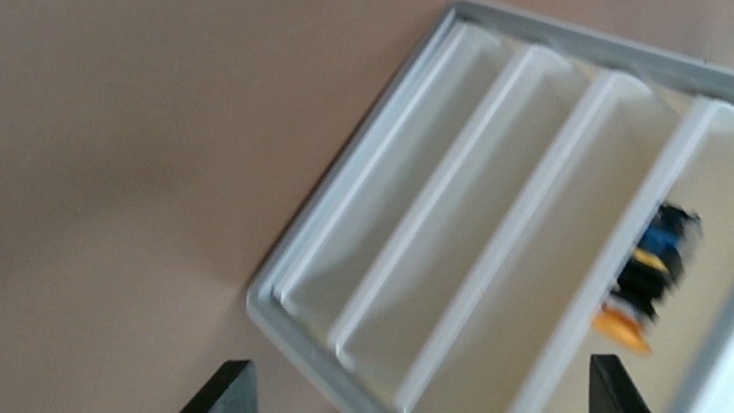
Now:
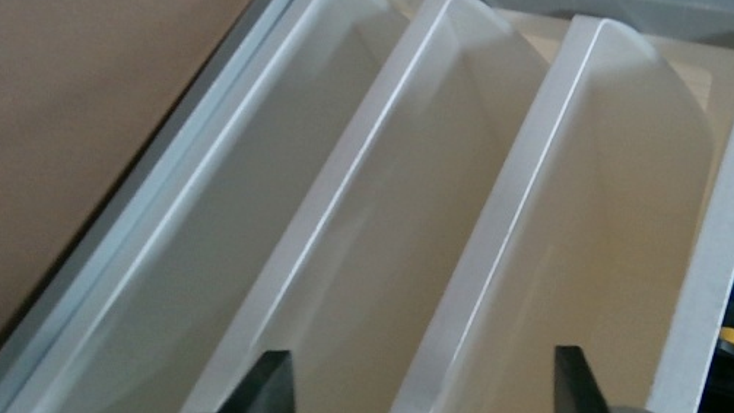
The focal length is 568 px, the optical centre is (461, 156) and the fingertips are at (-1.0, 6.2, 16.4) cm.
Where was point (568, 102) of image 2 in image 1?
[589, 122]
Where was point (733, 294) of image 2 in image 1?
[646, 233]
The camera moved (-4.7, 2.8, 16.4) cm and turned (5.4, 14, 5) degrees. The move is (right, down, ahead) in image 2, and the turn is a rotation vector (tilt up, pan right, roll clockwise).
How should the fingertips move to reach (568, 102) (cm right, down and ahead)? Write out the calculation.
Same point in image 1: (589, 122)
Lens distortion: small
With the camera's turn undone = (589, 122) rotated by (-5.4, -14, -5) degrees = (447, 171)
Disparity in x = 447 − 568 = -121 px
Pixels from centre = 447 − 461 = -14 px
Depth = (focal length × move right − pixels from centre × move ahead) ÷ disparity = (568 × (-4.7) − (-14) × 16.4) ÷ (-121) = (-2669.6 − (-229.6)) ÷ (-121) = -2440 ÷ (-121) = 20.2 cm
Right of the camera = (x − centre x) × depth ÷ focal length = (568 − 461) × 20.2 ÷ 568 = 3.8 cm
Down from the camera = (y − centre y) × depth ÷ focal length = (102 − 156) × 20.2 ÷ 568 = -1.9 cm
Offset = (right, down, depth) − fingertips = (3.8, -1.9, 20.2) − (-1.0, 6.2, 16.4) = (4.8, -8.1, 3.8) cm
Between the fingers? no
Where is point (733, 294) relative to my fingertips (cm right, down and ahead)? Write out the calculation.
Same point in image 1: (646, 233)
Lens distortion: small
With the camera's turn undone = (646, 233) rotated by (-5.4, -14, -5) degrees = (511, 273)
Disparity in x = 511 − 733 = -222 px
Pixels from centre = 511 − 461 = 50 px
Depth = (focal length × move right − pixels from centre × move ahead) ÷ disparity = (568 × (-4.7) − 50 × 16.4) ÷ (-222) = (-2669.6 − 820) ÷ (-222) = -3489.6 ÷ (-222) = 15.7 cm
Right of the camera = (x − centre x) × depth ÷ focal length = (733 − 461) × 15.7 ÷ 568 = 7.5 cm
Down from the camera = (y − centre y) × depth ÷ focal length = (294 − 156) × 15.7 ÷ 568 = 3.8 cm
Offset = (right, down, depth) − fingertips = (7.5, 3.8, 15.7) − (-1.0, 6.2, 16.4) = (8.5, -2.4, -0.7) cm
Between the fingers? no
